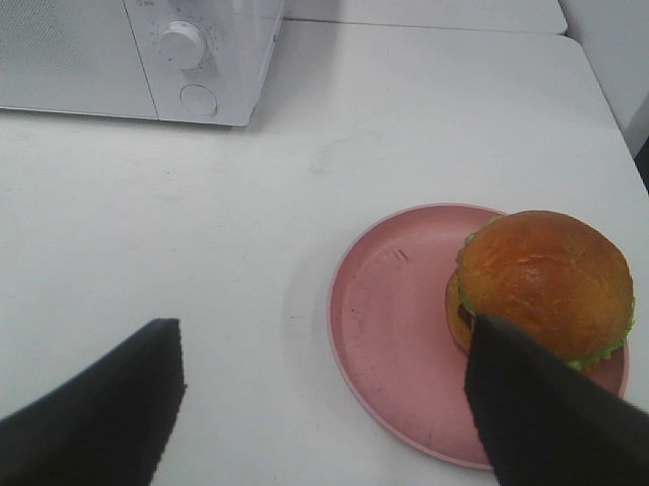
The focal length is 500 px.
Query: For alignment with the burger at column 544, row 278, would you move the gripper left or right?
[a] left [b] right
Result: [b] right
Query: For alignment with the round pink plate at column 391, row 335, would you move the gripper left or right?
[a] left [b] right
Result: [b] right
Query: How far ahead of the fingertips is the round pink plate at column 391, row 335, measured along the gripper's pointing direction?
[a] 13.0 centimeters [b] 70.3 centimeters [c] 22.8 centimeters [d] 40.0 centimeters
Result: [c] 22.8 centimeters
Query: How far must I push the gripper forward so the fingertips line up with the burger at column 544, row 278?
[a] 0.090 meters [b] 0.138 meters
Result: [b] 0.138 meters
